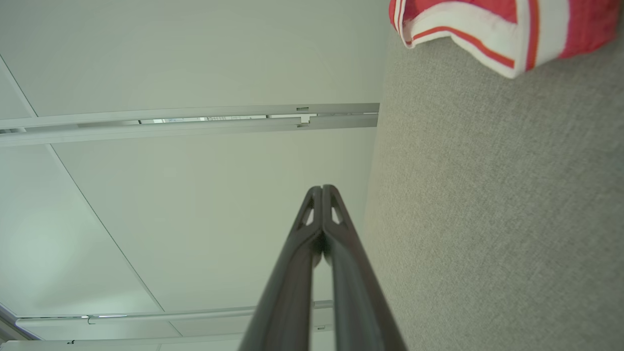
Of point 181,143 and point 546,131, the one with the larger depth is point 181,143.
Between point 160,143 and point 196,257, the greater distance from the camera belongs to point 196,257.
In the depth comparison of point 94,238 and point 413,339, the closer one is point 413,339.
Measured point to point, point 160,143 and point 262,75 are 36.2 centimeters apart.
Point 262,75 appears at a camera distance of 60.9 centimeters.
